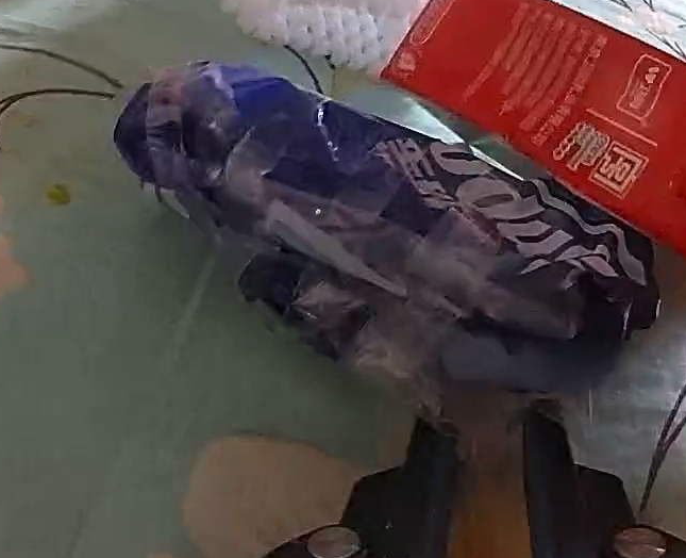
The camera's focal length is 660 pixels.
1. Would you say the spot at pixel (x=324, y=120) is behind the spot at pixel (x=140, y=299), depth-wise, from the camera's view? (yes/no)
no
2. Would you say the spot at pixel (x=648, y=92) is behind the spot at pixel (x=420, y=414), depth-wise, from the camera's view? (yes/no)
no
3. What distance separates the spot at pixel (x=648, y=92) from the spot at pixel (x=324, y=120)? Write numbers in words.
fifty-three millimetres
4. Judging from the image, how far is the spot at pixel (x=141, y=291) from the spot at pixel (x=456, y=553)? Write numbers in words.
eighty millimetres
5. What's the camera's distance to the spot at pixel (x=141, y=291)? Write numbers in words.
one hundred thirty-one millimetres
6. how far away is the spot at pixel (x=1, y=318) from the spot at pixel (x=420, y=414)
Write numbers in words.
eighty-six millimetres
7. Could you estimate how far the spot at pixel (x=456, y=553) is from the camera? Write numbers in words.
one hundred fourteen millimetres
